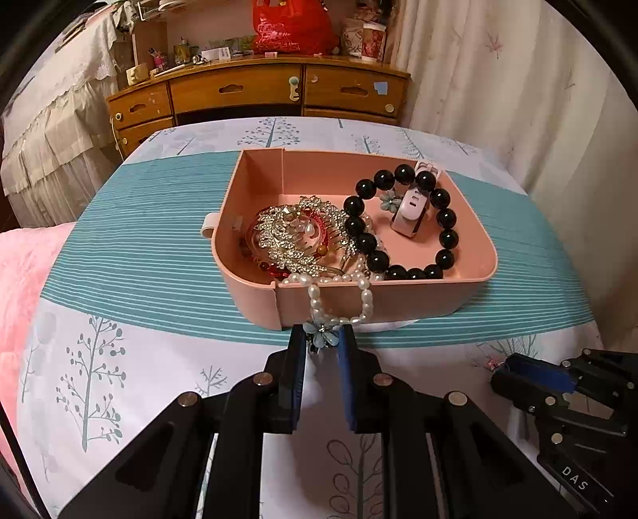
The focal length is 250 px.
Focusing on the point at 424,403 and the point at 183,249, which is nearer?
the point at 424,403

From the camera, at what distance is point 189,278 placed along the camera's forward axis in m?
0.158

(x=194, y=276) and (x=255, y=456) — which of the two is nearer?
(x=255, y=456)

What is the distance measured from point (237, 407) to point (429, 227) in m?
0.201

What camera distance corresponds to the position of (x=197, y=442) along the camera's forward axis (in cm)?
5.3

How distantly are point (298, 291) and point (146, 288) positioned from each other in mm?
126

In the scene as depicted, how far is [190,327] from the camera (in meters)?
0.137

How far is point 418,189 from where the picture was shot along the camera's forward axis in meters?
0.155

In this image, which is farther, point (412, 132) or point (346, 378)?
point (412, 132)

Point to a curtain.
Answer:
[499, 80]

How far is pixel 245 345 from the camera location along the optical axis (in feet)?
0.440

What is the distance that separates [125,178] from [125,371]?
26.0cm

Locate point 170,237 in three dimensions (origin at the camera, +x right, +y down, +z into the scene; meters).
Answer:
(-0.124, -0.028, 0.179)

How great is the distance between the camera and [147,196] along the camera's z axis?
212 mm

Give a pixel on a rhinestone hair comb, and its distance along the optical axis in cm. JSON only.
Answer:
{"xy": [295, 235], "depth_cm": 15.9}

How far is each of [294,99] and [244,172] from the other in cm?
69.0

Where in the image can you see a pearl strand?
[339,295]

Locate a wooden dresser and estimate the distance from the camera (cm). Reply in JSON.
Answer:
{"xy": [259, 92], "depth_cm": 63.6}

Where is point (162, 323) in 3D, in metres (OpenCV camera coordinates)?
(-0.102, 0.035, 0.136)

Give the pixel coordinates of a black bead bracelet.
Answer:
(402, 223)

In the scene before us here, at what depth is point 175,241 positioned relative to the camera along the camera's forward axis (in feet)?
0.579

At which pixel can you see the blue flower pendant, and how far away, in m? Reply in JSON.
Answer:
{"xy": [323, 334], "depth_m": 0.127}

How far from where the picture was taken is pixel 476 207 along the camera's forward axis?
0.236 metres
